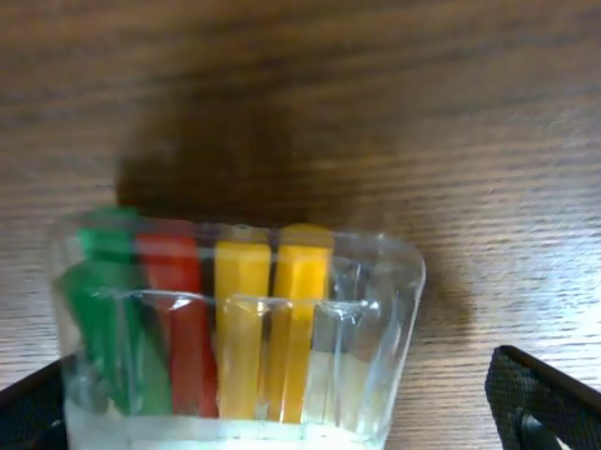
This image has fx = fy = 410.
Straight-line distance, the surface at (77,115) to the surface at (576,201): 0.110 metres.
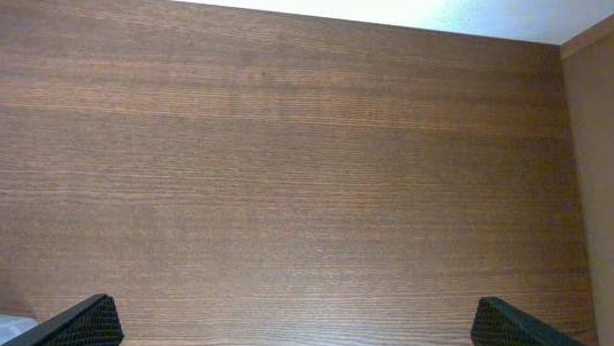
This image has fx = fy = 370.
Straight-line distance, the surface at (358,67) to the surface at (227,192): 0.237 metres.
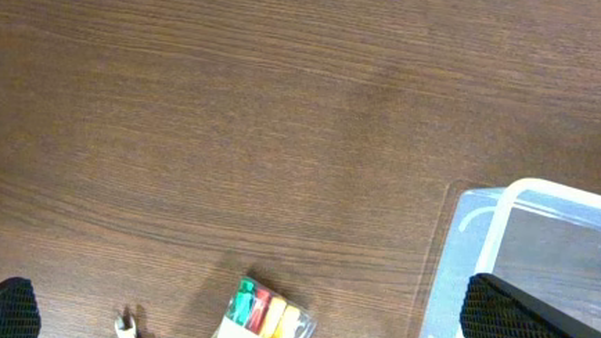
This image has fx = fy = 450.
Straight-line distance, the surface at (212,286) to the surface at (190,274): 0.021 metres.
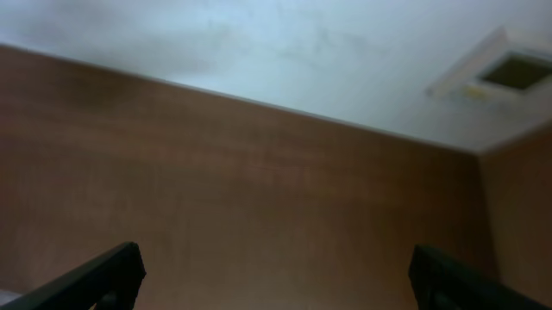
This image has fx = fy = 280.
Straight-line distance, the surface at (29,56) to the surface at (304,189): 0.510 metres.
